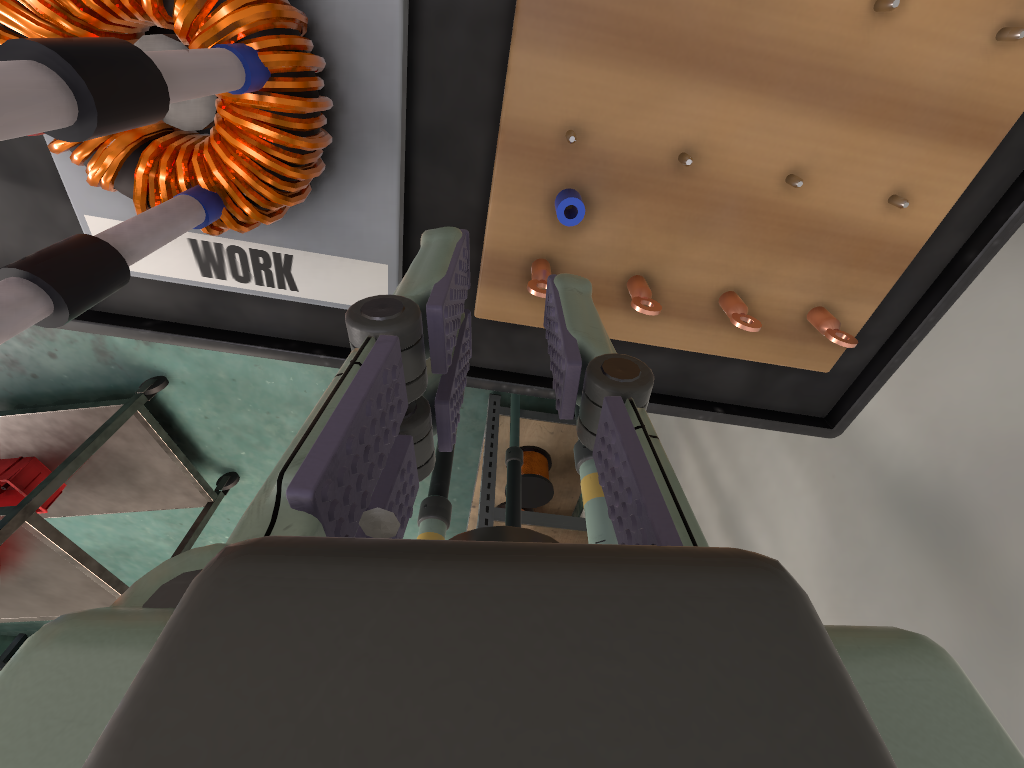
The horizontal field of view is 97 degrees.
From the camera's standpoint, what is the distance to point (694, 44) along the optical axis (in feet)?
0.565

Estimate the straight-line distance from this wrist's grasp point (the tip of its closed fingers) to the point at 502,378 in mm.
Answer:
142

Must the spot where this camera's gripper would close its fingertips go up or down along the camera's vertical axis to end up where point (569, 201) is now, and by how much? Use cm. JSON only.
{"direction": "up", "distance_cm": 6.2}

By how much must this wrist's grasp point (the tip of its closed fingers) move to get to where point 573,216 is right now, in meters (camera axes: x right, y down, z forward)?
(0.029, -0.058, 0.069)

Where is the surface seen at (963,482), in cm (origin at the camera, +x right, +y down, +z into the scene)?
(43.5, 9.5, 43.6)

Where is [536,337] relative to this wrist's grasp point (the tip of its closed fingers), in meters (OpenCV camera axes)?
(0.016, -0.010, 0.131)

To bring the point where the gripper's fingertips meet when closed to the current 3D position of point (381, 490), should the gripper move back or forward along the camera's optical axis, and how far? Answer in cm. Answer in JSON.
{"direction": "back", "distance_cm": 4.3}

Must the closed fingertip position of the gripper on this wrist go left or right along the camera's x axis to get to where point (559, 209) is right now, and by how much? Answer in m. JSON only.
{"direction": "right", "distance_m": 0.022}

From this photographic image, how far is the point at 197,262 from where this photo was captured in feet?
0.736

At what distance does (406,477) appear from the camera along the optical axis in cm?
9.6

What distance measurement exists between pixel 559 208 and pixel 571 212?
0.012 meters

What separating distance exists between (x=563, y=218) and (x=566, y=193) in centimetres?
1.1

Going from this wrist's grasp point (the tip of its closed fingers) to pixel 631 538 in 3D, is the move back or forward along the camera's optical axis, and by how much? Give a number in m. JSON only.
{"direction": "back", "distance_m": 0.053}

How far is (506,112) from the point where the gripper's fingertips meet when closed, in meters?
0.110

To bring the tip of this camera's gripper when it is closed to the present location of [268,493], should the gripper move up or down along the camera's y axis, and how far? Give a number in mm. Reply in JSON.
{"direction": "down", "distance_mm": 31}

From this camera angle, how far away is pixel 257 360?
1.456 metres

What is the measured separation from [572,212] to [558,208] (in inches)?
0.45

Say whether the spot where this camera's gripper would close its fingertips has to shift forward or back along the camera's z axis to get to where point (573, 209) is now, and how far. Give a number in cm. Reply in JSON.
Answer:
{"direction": "forward", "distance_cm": 7.5}

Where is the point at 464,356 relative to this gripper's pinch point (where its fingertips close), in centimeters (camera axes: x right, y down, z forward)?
(-1.3, 0.8, 0.4)

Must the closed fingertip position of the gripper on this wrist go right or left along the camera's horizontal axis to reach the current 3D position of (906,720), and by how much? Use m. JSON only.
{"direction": "right", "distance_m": 0.032}
